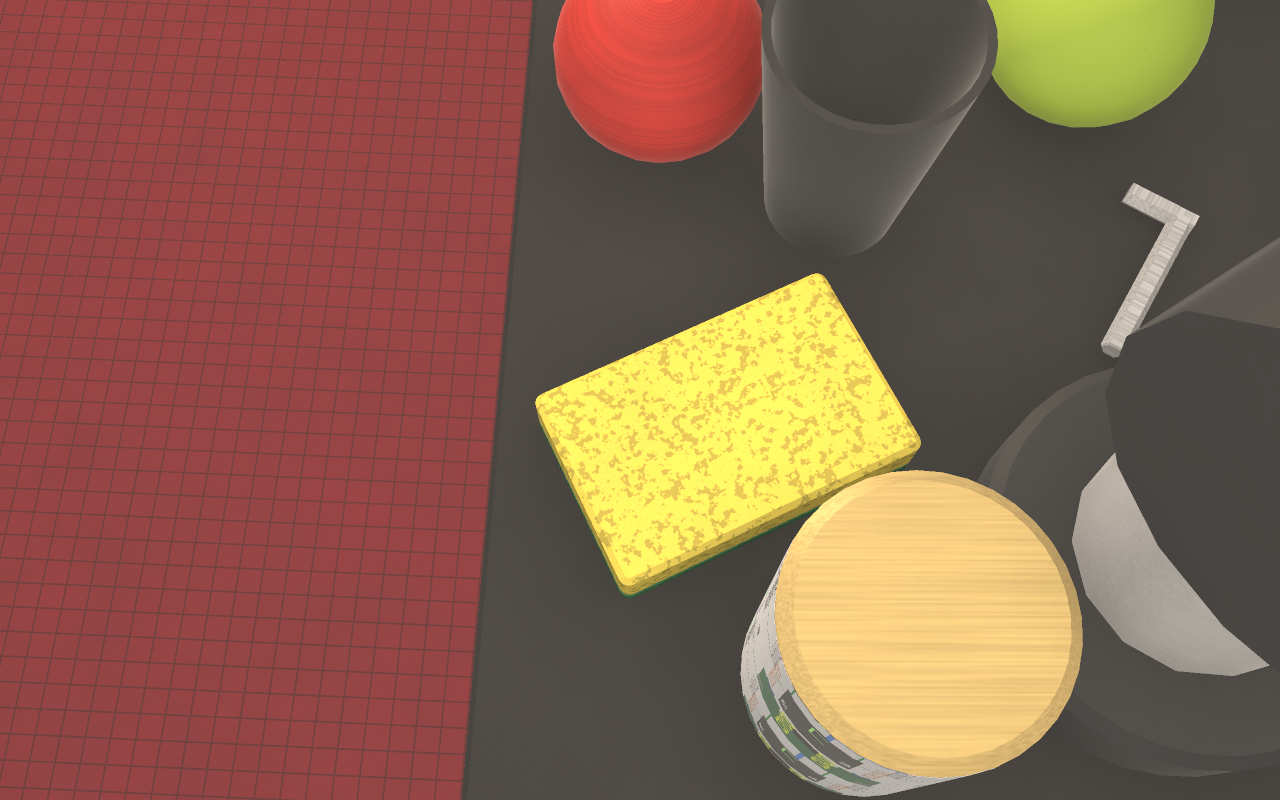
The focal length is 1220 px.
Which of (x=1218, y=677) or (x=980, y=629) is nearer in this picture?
(x=980, y=629)

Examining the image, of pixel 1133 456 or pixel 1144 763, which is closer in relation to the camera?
pixel 1133 456

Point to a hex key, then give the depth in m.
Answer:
(1153,264), 0.436 m

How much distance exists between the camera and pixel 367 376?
43.49 inches

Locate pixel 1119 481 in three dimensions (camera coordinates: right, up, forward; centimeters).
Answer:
(13.5, -2.3, 34.3)

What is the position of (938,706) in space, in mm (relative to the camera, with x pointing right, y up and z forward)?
(69, -71, 282)

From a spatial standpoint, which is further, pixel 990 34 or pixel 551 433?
pixel 551 433

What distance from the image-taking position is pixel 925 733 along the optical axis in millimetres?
280

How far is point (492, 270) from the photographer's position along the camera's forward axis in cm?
114.2

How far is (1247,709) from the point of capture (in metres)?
0.36

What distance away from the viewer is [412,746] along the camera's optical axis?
0.99m

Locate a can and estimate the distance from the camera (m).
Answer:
[911, 637], 0.288 m

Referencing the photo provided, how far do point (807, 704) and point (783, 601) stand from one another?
25 mm

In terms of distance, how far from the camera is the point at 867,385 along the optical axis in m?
0.40

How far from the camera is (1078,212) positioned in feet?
1.48

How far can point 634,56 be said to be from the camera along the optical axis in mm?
400

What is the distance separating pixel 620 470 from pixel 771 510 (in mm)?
50

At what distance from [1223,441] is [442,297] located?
3.109ft

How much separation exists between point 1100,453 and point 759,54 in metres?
0.17
